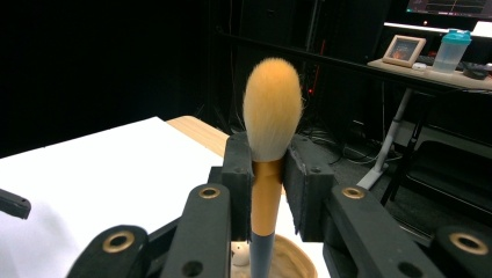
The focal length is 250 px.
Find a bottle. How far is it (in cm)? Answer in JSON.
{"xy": [456, 39], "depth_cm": 92.9}
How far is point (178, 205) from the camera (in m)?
0.389
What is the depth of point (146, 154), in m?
0.502
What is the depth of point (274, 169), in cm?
9.6
